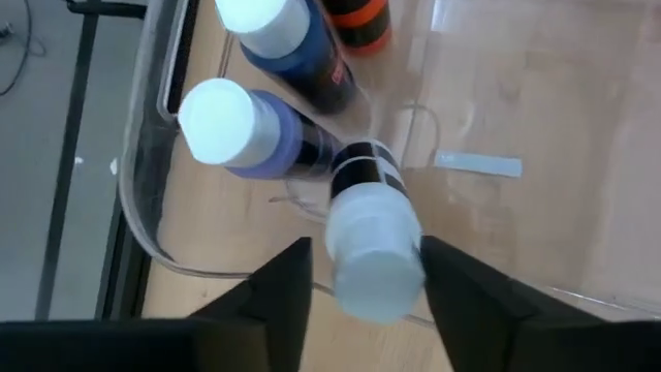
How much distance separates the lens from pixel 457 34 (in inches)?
6.79

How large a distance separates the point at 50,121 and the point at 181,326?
1.599m

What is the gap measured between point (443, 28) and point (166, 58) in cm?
16.6

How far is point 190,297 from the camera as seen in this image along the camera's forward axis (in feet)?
0.688

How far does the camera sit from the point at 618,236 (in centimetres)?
15.6

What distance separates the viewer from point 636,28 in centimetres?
15.4

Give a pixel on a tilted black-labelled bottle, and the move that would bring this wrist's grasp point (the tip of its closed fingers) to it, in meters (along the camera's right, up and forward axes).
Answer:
(364, 171), offset (0.002, 0.026, 0.019)

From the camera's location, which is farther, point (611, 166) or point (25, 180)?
point (25, 180)

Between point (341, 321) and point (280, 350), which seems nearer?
point (280, 350)

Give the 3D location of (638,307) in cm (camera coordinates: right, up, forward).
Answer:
(14.2, -5.5, 15.4)

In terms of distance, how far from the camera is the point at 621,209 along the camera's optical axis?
0.156 meters

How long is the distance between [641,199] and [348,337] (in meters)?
0.159

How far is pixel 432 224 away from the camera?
17.5 centimetres

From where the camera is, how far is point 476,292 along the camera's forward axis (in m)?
0.071

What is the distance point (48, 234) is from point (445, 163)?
5.087 feet

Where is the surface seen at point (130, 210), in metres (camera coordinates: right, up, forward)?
(-0.124, -0.013, 0.203)

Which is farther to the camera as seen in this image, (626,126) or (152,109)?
(152,109)

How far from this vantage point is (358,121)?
18.4cm
